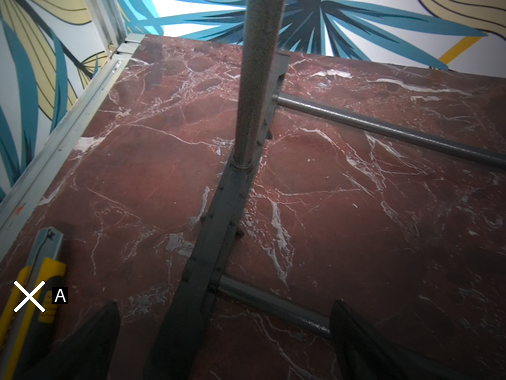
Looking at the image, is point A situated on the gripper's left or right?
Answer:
To line up with point A, the gripper must shift left.
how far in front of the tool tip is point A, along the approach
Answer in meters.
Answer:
The gripper's remaining advance to be level with point A is 0.038 metres.
